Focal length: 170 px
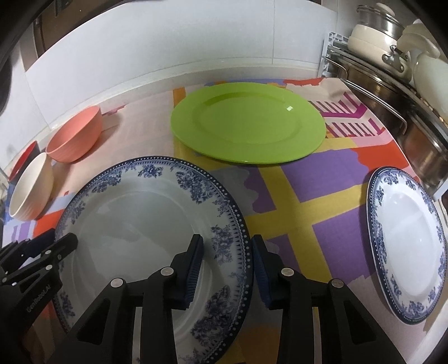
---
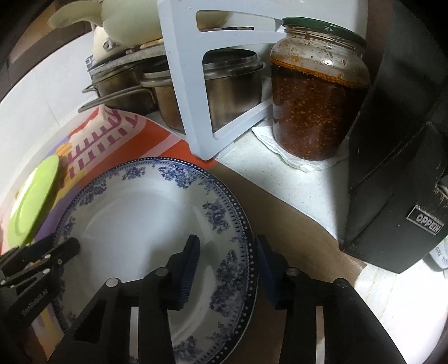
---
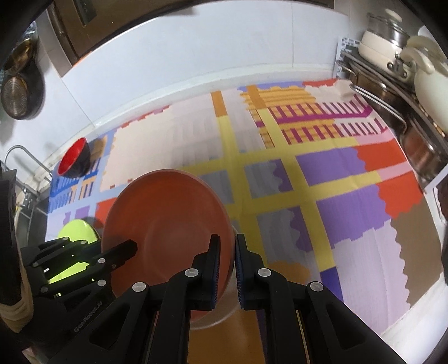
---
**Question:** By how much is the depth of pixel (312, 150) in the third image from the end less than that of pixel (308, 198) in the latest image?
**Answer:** 53 millimeters

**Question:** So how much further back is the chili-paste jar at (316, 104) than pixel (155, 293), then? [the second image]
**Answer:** About 55 millimeters

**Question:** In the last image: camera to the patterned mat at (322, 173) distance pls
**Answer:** About 240 millimeters

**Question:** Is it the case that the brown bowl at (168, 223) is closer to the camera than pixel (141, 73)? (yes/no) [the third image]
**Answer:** Yes

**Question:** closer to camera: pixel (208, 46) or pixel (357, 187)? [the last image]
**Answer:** Pixel (357, 187)

